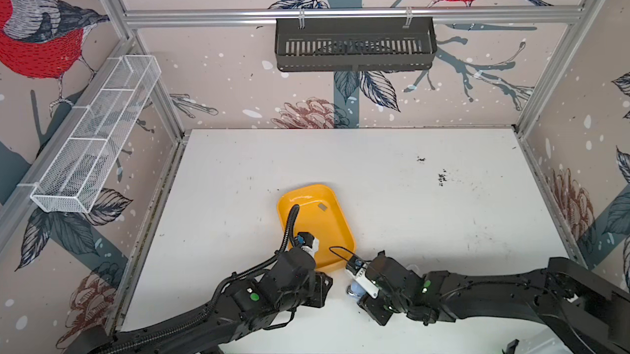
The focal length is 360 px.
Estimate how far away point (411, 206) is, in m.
1.057
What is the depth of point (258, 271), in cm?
65.3
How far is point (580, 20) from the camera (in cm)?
93.9
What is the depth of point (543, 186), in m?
1.141
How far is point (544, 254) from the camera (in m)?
0.951
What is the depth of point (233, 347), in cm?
81.8
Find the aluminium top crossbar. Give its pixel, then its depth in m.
(115, 17), 0.926 m
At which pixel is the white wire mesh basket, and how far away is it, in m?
(73, 173), 0.726 m
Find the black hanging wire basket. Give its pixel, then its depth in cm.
(353, 44), 105.8 cm
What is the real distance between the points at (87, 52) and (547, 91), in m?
1.277
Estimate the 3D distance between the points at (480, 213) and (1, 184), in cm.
109.3
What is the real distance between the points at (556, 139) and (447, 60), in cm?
42.2
